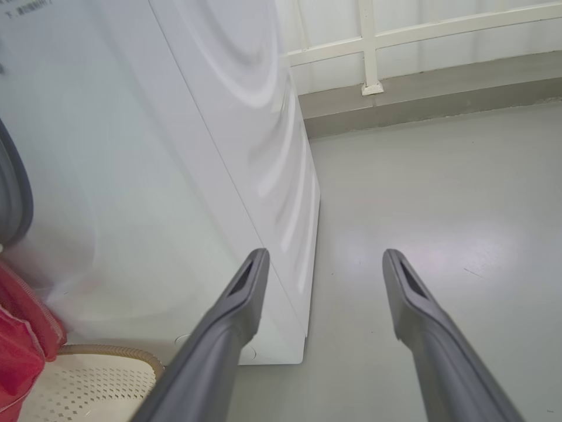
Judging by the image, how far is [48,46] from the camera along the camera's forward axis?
175mm

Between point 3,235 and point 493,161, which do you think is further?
point 493,161

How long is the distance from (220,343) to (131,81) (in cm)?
17.1

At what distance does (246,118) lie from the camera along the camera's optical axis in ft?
1.110

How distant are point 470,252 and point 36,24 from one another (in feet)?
2.079

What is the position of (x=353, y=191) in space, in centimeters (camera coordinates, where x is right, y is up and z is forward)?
(19.7, 5.3, 77.8)

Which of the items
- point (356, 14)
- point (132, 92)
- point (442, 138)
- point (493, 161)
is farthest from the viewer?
point (356, 14)

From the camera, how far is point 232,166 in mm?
288

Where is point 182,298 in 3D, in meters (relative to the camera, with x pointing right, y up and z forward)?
(-0.109, -0.098, 0.328)

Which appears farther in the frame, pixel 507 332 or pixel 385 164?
pixel 385 164

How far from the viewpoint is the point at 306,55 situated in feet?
3.545

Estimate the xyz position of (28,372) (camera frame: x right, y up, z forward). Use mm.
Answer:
(-314, -200, 366)

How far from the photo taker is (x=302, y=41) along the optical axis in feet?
3.479

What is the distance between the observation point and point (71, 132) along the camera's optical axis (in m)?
0.211

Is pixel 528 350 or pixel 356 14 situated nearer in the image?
pixel 528 350

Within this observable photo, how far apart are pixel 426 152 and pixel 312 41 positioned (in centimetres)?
59.7

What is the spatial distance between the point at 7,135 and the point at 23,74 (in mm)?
71

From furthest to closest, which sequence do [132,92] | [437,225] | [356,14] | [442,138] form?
[356,14] > [442,138] > [437,225] > [132,92]

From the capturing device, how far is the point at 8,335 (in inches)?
13.58

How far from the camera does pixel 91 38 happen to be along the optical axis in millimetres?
170

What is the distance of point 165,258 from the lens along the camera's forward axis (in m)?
0.284

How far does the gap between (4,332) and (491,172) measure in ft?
3.085

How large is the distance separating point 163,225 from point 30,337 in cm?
28.0
